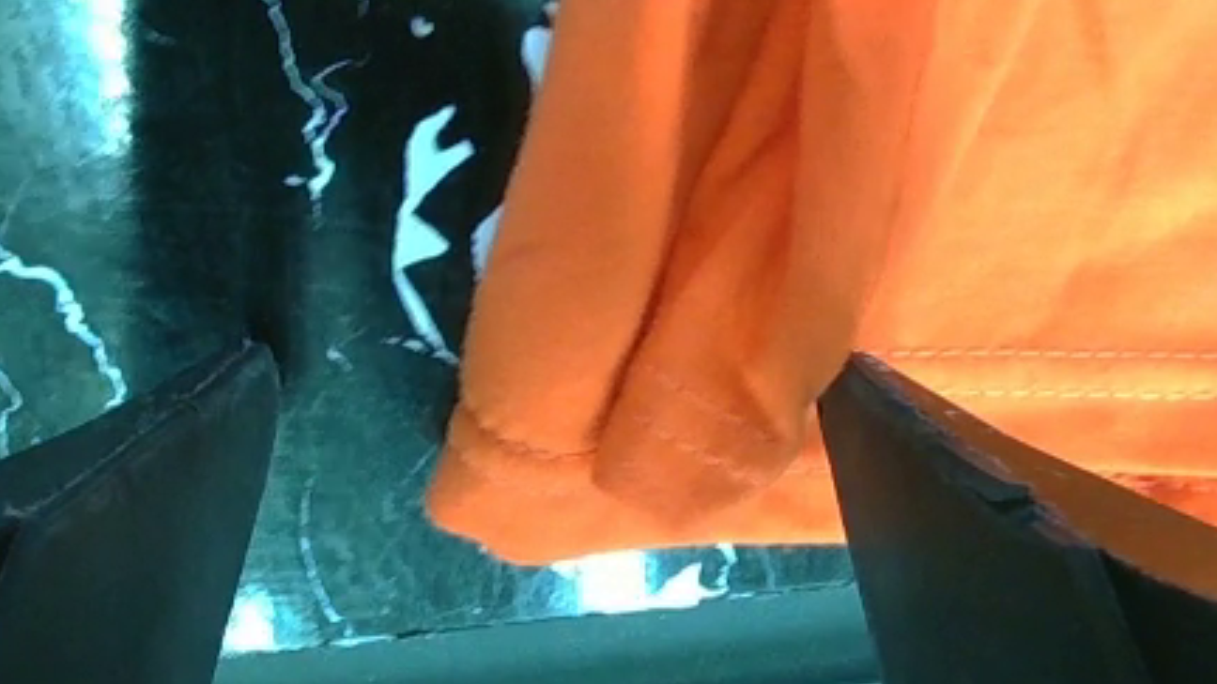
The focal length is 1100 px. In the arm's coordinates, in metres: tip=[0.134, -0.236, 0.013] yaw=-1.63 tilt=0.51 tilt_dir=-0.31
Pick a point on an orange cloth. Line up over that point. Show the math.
Orange cloth: at (1004, 52)
Going straight down, the gripper lands at: (539, 386)
Gap right in the picture ≈ 0.057 m
Gap up in the picture ≈ 0.045 m
Picture right, in the arm's axes = (cos(yaw), sin(yaw)) = (cos(-1.63), sin(-1.63)) = (-0.059, -0.998)
Picture up, in the arm's axes = (-sin(yaw), cos(yaw)) = (0.998, -0.059)
Move = gap right · picture right + gap up · picture up = 0.057 · (-0.059, -0.998) + 0.045 · (0.998, -0.059) = (0.042, -0.060) m
Goal = tip + move = (0.134, -0.236) + (0.042, -0.060) = (0.176, -0.296) m
Distance to move = √(0.042² + (-0.060)²) = 0.073 m
Lined up to begin with (within 0.02 m)? 0.073 ≥ 0.02, so no
